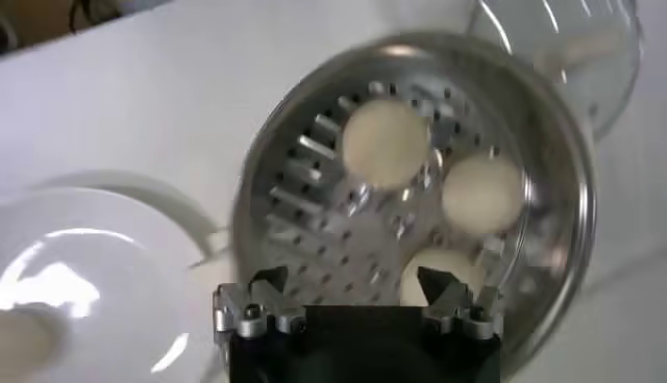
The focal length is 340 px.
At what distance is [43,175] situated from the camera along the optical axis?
38.9cm

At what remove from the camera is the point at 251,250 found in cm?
29.1

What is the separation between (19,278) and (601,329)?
31.00 inches

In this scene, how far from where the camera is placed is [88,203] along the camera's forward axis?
38.5 centimetres

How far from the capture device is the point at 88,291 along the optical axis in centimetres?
41.5

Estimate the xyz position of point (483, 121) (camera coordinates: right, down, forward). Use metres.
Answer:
(0.136, -0.067, 0.317)

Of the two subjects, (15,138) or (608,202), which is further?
(608,202)

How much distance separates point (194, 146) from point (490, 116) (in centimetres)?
33.2

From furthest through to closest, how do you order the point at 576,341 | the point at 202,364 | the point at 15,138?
1. the point at 576,341
2. the point at 202,364
3. the point at 15,138

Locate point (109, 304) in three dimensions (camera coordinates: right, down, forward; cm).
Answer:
(-28.4, 13.9, 42.2)

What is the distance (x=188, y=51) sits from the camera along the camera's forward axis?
398mm

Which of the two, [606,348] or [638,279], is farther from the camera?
[638,279]

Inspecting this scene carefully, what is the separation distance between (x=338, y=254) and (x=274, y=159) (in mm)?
106

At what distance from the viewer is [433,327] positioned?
0.491ft

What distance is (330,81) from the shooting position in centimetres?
28.1

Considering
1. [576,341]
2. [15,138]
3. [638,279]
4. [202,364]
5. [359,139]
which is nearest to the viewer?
[359,139]

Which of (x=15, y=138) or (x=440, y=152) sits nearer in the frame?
(x=440, y=152)

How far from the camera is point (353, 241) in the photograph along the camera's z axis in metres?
0.322

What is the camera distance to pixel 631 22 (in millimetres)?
492

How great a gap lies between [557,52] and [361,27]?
290mm

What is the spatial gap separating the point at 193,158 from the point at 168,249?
4.49 inches

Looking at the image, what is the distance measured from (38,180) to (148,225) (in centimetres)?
13.2

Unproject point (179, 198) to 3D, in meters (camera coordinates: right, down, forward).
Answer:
(-0.196, 0.007, 0.422)
